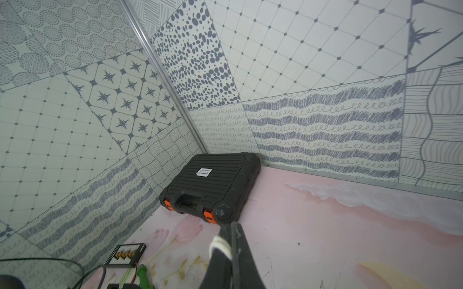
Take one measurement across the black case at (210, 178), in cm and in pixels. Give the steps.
Real size ≈ 27.3 cm
Edge pixels: (198, 216), (219, 153)
Size in pixels = √((219 − 198)² + (216 − 153)²) = 66 px
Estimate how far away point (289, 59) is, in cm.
42.1
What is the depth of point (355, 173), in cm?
48.8
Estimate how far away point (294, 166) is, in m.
0.621
